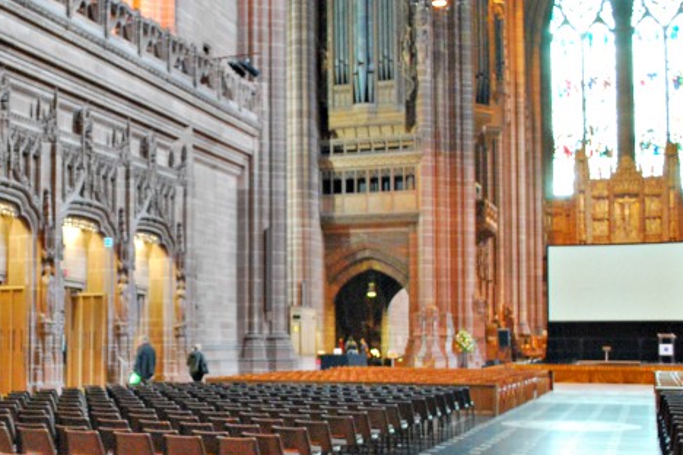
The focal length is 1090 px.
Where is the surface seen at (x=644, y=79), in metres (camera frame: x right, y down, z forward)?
(16.26, -7.95, 58.50)

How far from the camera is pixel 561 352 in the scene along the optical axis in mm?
49708

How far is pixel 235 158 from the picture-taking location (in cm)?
2979

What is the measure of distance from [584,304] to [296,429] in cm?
3547

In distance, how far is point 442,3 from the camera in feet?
81.6

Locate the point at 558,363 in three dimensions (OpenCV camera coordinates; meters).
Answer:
(8.90, 5.60, 44.94)

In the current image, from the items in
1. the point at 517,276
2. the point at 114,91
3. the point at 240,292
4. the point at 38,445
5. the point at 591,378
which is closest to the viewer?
the point at 38,445

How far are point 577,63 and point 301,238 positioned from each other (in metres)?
25.8

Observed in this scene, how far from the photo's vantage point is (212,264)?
28.6m

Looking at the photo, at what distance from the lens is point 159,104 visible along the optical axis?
25114 mm

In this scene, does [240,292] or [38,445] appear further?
[240,292]

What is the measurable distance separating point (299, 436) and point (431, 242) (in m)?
29.0

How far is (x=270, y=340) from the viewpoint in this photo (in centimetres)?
3006

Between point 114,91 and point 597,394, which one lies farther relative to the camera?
point 597,394

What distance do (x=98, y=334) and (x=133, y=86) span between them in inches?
214

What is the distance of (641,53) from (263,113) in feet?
111

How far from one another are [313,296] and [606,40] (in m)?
27.3

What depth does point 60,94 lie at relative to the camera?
21.4 meters

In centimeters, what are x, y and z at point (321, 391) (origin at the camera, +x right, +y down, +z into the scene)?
(-31, 262, 1752)

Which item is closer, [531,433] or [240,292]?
[531,433]

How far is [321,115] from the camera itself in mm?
42393

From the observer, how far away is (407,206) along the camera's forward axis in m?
41.1

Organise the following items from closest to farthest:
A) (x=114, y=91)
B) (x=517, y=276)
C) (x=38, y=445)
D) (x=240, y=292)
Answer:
(x=38, y=445)
(x=114, y=91)
(x=240, y=292)
(x=517, y=276)
